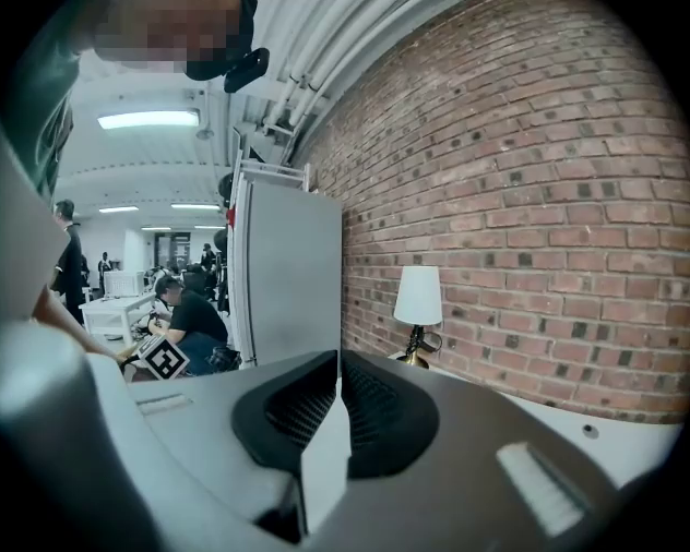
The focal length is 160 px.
Order the spot at pixel (428, 294) and the spot at pixel (436, 379) by distance to the camera: which is closest?
(A) the spot at pixel (436, 379)
(B) the spot at pixel (428, 294)
-> A
Order the spot at pixel (289, 186) and the spot at pixel (213, 156) by distance to the camera: which is closest?
(A) the spot at pixel (213, 156)
(B) the spot at pixel (289, 186)
-> B
Give me the range from the camera to the spot at pixel (464, 370).
(A) 82.4 cm
(B) 45.2 cm
-> B
How far apart are the spot at pixel (464, 370) and the spot at pixel (213, 156) in real space, point to point?
(A) 359.2 cm
(B) 203.9 cm
(C) 632.7 cm
-> A
Less than 83 cm between the lens and the spot at pixel (474, 181)?
(A) No
(B) Yes
-> B
Say how far the spot at pixel (436, 379) is from the spot at pixel (474, 181).
(A) 186.8 cm
(B) 327.5 cm
(C) 106.6 cm
(D) 60.8 cm
-> D
The spot at pixel (478, 287): less than 31 cm from camera?
(A) No
(B) Yes
-> A
